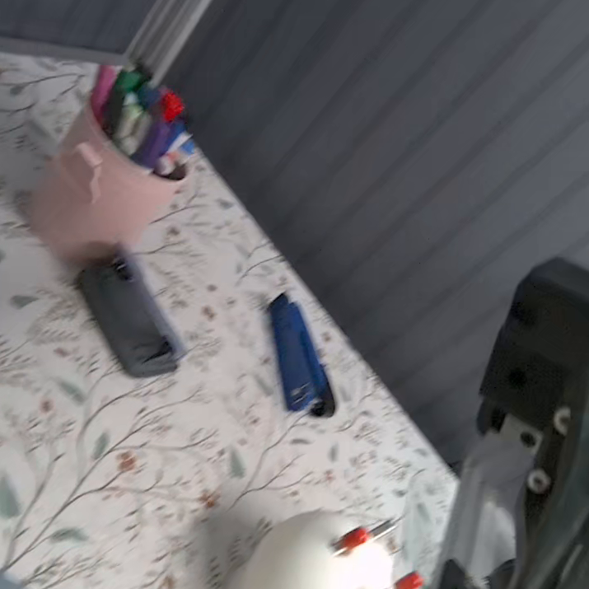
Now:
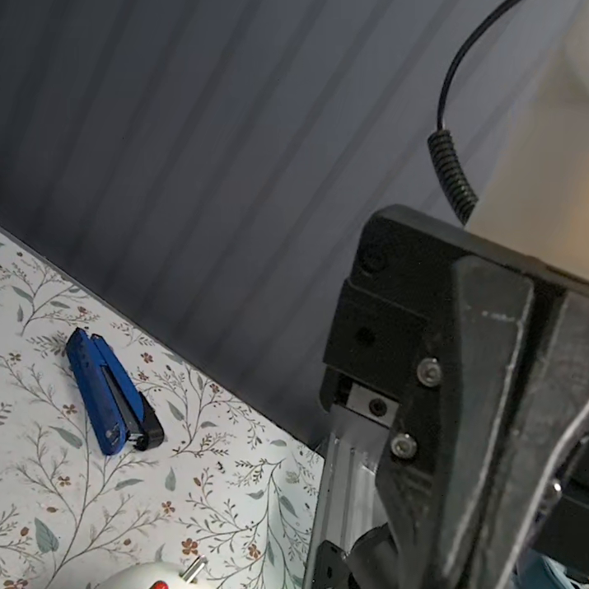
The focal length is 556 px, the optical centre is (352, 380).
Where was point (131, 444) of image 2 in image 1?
[309, 407]
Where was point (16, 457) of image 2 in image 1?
[223, 387]
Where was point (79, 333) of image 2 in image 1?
[283, 297]
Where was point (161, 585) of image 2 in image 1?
[360, 531]
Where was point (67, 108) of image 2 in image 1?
[317, 100]
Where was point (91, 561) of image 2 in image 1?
[266, 499]
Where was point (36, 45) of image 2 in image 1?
[309, 41]
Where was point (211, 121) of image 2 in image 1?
[443, 138]
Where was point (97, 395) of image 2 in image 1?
[289, 356]
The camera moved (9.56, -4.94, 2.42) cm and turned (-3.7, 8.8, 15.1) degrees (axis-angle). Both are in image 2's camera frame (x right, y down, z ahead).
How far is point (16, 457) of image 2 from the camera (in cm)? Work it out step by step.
Match in image 1: (223, 387)
Lens distortion: small
Corrected for the turn = (223, 387) rotated by (3.7, -8.8, -15.1) degrees = (132, 397)
Disparity in x = 132 - 16 = 116 px
Pixels from centre = 132 - 352 = -220 px
Depth = (focal length * move right - pixels from centre * move ahead) / disparity = (556 * 9.56 - (-220) * 2.42) / 116 = (5315.36 - (-532.4)) / 116 = 5847.76 / 116 = 50.4 cm
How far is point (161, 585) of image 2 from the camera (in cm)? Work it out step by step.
Match in image 1: (360, 531)
Lens distortion: small, but non-square pixels can throw off triangulation
Depth ≈ 36.1 cm
